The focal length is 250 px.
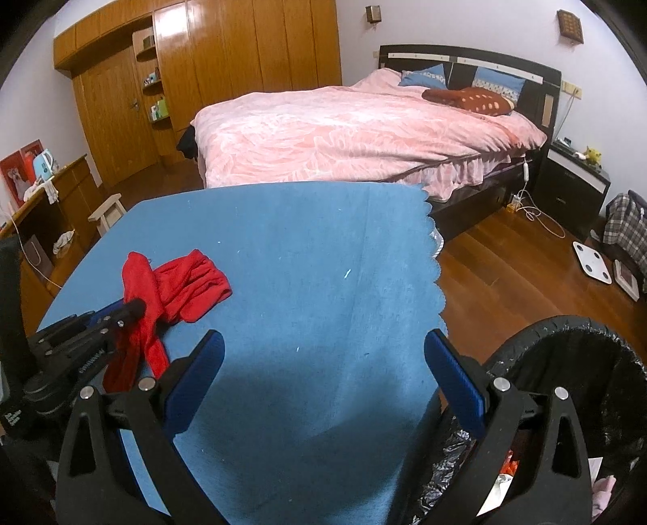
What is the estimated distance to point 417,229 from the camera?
27.8 centimetres

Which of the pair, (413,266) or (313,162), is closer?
(413,266)

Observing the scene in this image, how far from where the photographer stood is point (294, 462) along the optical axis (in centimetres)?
12.0

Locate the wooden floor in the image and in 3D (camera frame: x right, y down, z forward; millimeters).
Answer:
(506, 263), at (791, -9, 873)

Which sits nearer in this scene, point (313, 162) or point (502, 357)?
point (502, 357)

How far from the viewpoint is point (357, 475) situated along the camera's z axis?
111mm

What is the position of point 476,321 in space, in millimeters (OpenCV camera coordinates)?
(513, 190, 712)

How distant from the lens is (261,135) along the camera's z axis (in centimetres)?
54.1

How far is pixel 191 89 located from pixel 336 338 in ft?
10.004

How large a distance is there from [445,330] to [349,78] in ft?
11.542

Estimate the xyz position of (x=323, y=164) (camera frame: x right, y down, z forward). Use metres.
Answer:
(-0.004, -0.232, 0.541)

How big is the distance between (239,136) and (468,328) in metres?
0.884

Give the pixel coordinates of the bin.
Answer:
[566,364]

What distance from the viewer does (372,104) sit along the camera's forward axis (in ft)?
2.966

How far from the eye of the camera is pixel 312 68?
96.44 inches

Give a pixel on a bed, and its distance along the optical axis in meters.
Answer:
(364, 133), 0.582 meters

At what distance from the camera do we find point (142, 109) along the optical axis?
2003mm

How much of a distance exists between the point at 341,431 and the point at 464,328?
2.381 feet

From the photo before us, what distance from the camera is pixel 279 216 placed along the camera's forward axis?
317 millimetres
